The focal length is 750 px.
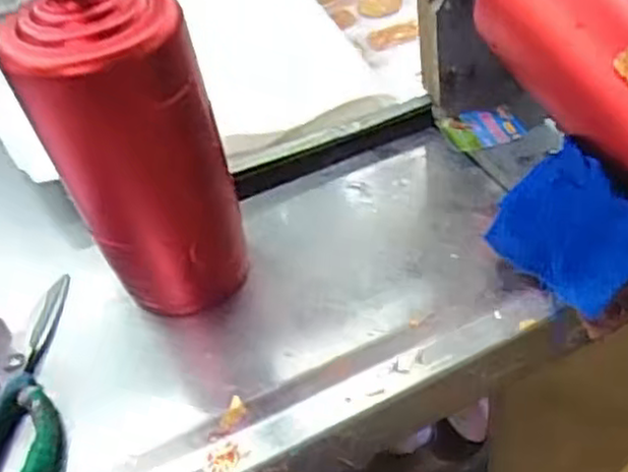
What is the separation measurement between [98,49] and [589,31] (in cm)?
25.1

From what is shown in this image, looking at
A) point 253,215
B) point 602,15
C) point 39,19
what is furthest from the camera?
point 253,215

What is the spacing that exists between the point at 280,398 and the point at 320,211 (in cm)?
15.0

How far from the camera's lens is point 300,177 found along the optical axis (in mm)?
531

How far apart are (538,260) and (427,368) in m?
0.087

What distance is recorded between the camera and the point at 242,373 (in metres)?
0.420

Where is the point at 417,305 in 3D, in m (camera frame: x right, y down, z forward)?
(0.061, 0.042, 0.437)

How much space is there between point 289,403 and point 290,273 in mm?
97

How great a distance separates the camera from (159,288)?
17.32 inches

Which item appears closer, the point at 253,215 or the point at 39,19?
the point at 39,19

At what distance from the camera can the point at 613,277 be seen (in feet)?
1.227

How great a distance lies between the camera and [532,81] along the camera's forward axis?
1.456 ft

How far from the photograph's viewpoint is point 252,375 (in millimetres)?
419

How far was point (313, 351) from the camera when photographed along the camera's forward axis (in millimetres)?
424

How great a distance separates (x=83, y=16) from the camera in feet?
1.171

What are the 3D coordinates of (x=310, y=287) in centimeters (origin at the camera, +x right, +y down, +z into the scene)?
(-0.1, 3.2, 45.8)

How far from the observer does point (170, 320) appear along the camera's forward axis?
1.514ft

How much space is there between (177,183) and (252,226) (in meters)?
0.102

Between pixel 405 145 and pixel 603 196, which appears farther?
pixel 405 145

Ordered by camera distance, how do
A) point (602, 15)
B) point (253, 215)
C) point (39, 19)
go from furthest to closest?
point (253, 215), point (602, 15), point (39, 19)

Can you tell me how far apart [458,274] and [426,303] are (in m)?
0.031

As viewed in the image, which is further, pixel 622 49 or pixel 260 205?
pixel 260 205

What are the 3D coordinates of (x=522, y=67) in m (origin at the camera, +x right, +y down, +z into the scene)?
(0.128, -0.102, 0.451)
